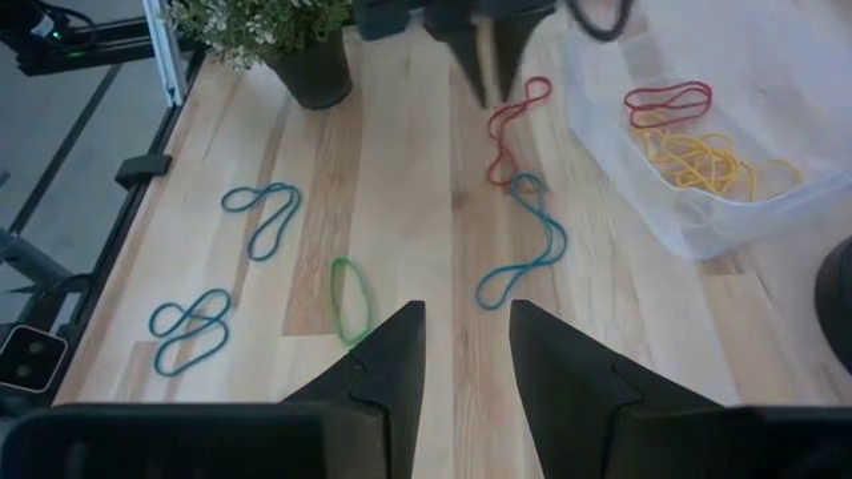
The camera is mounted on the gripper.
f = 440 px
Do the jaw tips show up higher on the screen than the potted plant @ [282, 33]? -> no
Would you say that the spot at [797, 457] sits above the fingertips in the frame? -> no
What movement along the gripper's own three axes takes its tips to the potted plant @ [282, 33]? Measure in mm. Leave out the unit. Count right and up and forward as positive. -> (-130, +91, +295)
